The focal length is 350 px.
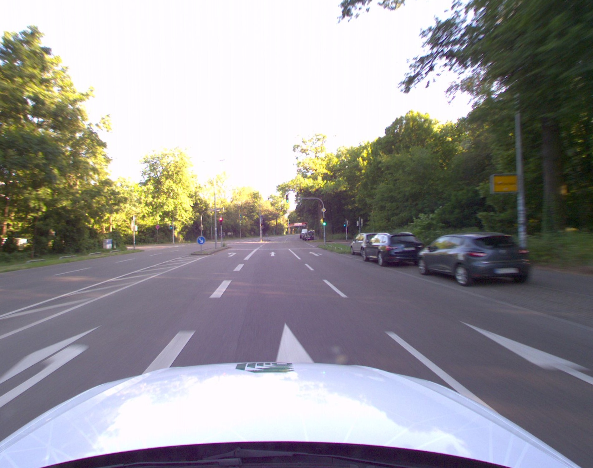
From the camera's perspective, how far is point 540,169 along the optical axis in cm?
1754

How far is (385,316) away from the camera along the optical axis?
21.3ft

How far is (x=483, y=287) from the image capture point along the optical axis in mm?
9749

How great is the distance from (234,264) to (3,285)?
30.7ft

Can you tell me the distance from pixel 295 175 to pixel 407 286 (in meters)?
43.5

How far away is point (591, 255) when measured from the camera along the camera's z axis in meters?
12.2

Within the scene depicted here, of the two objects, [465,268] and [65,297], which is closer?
[65,297]

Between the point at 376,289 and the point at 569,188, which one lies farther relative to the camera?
the point at 569,188

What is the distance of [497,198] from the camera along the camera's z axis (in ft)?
62.3

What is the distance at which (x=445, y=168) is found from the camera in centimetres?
3650

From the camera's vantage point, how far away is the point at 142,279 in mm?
11591

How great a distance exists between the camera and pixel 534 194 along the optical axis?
17358 mm

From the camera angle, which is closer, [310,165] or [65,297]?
[65,297]

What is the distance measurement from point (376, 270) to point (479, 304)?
6.47 m

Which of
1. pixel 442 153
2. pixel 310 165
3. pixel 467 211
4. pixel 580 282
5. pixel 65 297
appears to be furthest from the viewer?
pixel 310 165

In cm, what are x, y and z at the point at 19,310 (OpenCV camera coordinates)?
(-577, 158, 660)

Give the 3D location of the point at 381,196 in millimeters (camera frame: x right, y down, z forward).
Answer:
(7684, -3462, 33480)

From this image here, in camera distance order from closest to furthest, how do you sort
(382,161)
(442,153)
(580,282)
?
(580,282), (382,161), (442,153)

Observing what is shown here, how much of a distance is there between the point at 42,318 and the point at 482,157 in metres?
35.5

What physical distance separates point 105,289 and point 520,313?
9.79 m

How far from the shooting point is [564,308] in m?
7.22

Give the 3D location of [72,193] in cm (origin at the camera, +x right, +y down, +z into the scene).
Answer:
(-1725, -306, 2476)

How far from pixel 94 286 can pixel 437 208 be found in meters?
20.0
